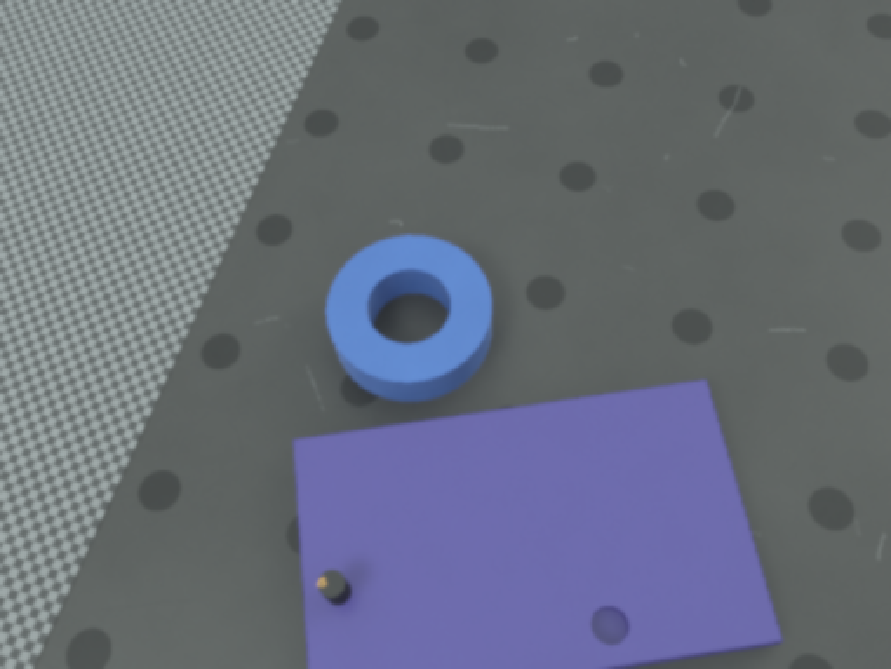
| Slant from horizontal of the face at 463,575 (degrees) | 0 |
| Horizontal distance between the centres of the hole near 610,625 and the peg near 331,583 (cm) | 9.1 |
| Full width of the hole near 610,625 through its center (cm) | 1.2 |
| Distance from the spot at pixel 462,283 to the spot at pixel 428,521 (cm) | 9.1 |
